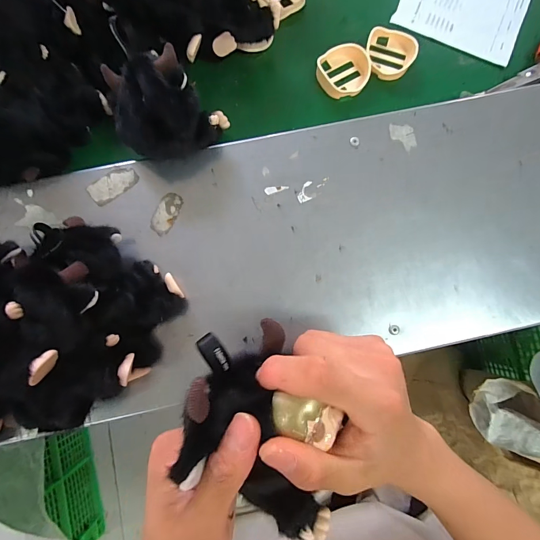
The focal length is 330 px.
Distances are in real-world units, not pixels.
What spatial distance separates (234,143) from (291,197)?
0.081m

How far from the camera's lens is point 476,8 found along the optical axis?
40.1 cm

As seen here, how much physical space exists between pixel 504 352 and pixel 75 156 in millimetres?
901

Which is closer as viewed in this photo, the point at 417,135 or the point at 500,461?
the point at 417,135

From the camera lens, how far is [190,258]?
0.321 m

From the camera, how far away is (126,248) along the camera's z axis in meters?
0.314

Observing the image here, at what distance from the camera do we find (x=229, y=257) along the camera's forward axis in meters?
0.323

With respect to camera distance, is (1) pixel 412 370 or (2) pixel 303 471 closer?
(2) pixel 303 471

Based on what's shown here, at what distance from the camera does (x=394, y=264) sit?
32.4 centimetres

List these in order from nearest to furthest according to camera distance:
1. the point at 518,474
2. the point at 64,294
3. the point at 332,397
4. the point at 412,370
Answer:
the point at 332,397
the point at 64,294
the point at 518,474
the point at 412,370

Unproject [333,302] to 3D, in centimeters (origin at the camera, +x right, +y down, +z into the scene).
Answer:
(6.0, 3.1, 31.6)

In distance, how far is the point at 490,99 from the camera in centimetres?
34.9

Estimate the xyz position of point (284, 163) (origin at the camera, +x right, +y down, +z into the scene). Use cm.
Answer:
(1.4, -10.8, 33.9)

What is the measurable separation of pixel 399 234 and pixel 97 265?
27.6cm

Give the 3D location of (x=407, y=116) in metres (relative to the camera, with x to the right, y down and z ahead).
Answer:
(0.142, -0.159, 0.346)

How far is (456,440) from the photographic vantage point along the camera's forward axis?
670mm

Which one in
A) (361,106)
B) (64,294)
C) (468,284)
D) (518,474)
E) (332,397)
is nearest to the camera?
(332,397)

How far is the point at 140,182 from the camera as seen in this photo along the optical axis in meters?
0.334

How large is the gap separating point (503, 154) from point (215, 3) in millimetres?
323

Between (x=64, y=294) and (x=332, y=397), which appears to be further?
(x=64, y=294)

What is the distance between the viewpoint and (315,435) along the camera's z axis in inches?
7.28

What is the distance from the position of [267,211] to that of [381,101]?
7.45 inches

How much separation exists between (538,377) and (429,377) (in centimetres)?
21.3
